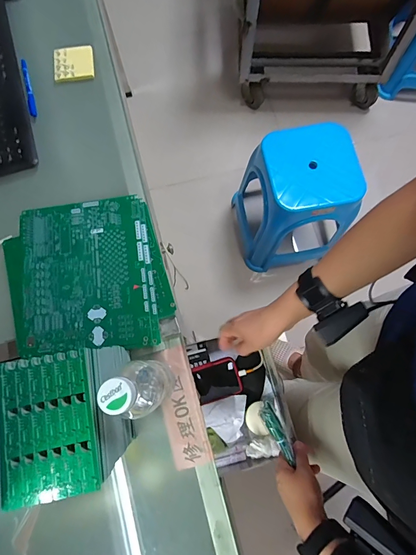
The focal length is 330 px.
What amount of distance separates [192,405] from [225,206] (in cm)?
107.9

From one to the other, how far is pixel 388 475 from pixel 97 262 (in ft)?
1.58

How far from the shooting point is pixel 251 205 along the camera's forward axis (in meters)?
1.34

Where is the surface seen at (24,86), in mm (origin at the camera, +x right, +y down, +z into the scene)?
(-358, -374, 640)

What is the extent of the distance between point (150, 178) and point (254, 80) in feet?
1.90

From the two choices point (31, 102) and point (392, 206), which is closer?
point (392, 206)

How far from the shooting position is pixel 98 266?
1.751 ft

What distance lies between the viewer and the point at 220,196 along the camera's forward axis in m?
1.46

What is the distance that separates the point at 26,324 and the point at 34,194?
0.35 meters

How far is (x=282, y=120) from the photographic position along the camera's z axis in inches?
59.32

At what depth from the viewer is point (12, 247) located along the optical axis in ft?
1.79

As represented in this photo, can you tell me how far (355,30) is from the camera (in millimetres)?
1318

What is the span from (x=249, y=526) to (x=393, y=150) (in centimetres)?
178.3

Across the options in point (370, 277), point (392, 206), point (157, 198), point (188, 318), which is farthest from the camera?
point (157, 198)

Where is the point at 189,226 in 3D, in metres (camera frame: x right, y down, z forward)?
(-0.084, -0.227, 1.443)

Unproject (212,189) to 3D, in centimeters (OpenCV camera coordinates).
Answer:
(1.8, -39.2, 146.2)

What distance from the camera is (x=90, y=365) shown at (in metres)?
0.33

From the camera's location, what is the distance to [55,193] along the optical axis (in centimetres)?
72.7

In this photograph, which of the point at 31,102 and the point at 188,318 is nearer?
the point at 31,102

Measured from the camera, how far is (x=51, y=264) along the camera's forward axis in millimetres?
535

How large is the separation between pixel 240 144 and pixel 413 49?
2.422 feet

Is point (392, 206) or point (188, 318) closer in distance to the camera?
point (392, 206)

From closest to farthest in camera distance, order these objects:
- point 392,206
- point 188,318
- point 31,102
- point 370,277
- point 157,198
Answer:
point 392,206 → point 370,277 → point 31,102 → point 188,318 → point 157,198
